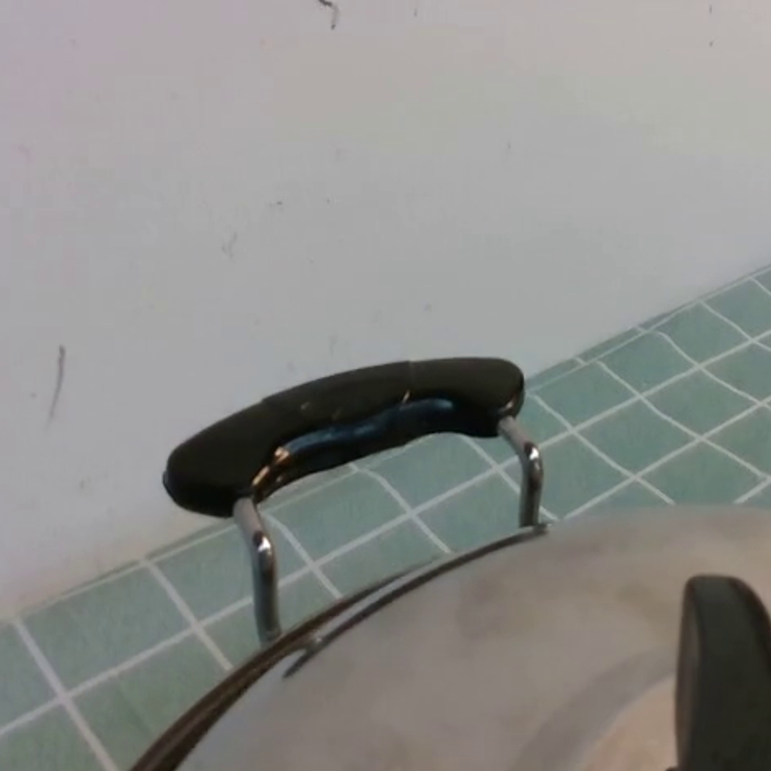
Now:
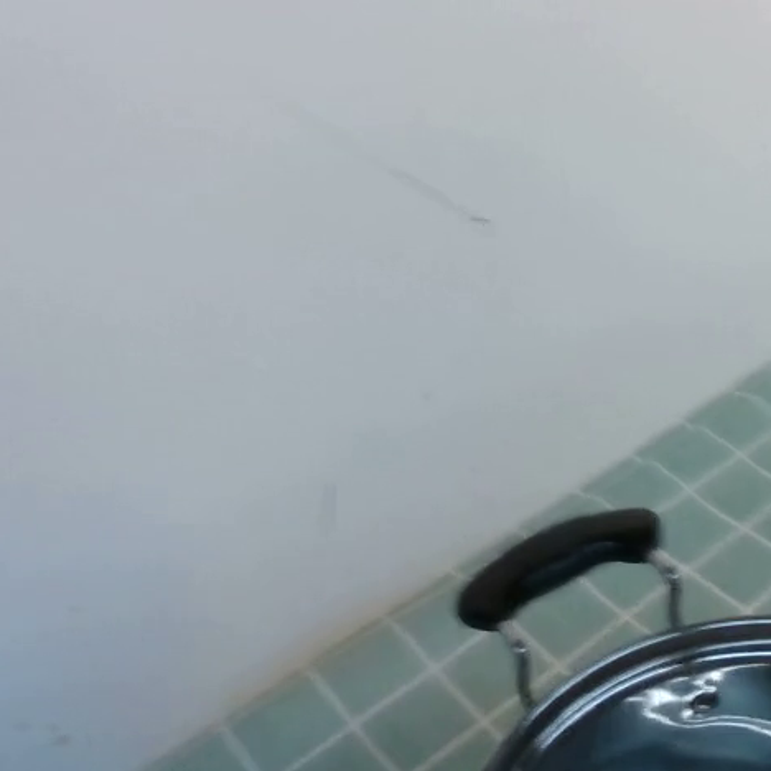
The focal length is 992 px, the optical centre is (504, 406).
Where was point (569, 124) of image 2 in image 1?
out of view
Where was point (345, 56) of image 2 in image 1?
out of view
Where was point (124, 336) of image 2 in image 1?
out of view
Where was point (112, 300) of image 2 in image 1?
out of view
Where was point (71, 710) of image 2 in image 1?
out of view
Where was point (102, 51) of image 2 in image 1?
out of view
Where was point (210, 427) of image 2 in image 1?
out of view
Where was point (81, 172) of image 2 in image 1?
out of view
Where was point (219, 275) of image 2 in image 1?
out of view
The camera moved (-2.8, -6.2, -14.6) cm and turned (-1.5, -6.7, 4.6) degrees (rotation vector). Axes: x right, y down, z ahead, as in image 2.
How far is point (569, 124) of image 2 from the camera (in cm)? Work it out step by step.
In image 1: out of view, so can't triangulate
Estimated depth ~ 53.4 cm
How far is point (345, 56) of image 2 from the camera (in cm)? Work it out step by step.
In image 1: out of view, so can't triangulate
Estimated depth ~ 43.0 cm
